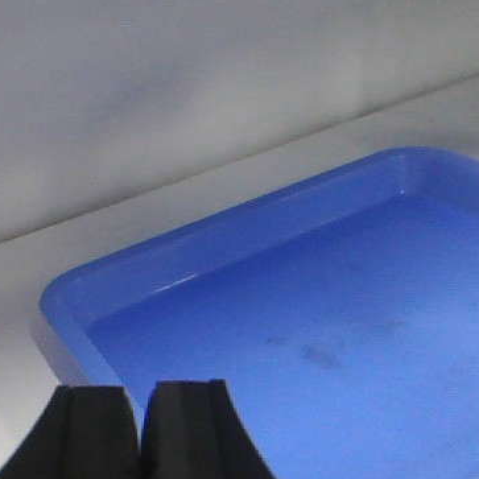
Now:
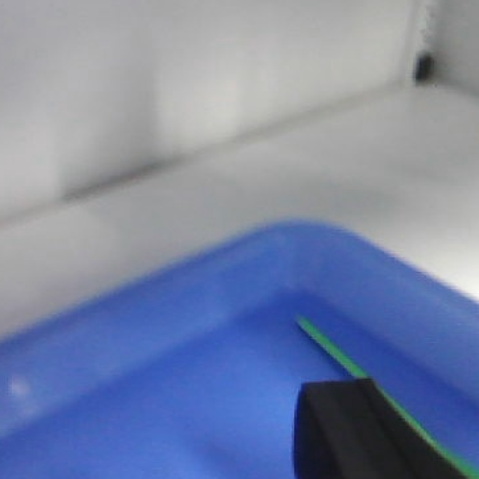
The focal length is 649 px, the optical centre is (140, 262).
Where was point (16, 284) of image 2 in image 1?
[211, 205]
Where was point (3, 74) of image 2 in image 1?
[197, 72]
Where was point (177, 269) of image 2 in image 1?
[324, 178]
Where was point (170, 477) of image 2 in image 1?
[329, 281]
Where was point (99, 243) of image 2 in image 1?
[264, 181]
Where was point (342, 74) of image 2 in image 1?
[442, 64]
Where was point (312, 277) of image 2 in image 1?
[418, 182]
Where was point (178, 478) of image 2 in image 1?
[334, 281]
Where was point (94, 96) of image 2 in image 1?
[255, 86]
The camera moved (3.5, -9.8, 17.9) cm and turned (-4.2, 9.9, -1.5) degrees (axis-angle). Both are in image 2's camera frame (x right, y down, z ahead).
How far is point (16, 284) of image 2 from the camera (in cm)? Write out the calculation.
Match in image 1: (211, 205)
Lens distortion: small
Corrected for the turn = (211, 205) rotated by (4.2, -9.9, 1.5) degrees = (101, 157)
Parallax in y = 157 − 284 = -127 px
Pixels from centre = 157 − 262 = -105 px
Depth = (focal length × move down − pixels from centre × move ahead) / parallax = (649 × (-9.8) − (-105) × 17.9) / (-127) = (-6360.2 − (-1879.5)) / (-127) = -4480.7 / (-127) = 35.3 cm
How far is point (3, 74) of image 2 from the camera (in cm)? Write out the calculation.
Match in image 1: (197, 72)
Lens distortion: small
Corrected for the turn = (197, 72) rotated by (4.2, -9.9, 1.5) degrees = (90, 19)
Parallax in x = 90 − 3 = 87 px
Pixels from centre = 90 − 140 = -50 px
Depth = (focal length × move right − pixels from centre × move ahead) / parallax = (649 × 3.5 − (-50) × 17.9) / 87 = (2271.5 − (-895)) / 87 = 3166.5 / 87 = 36.4 cm
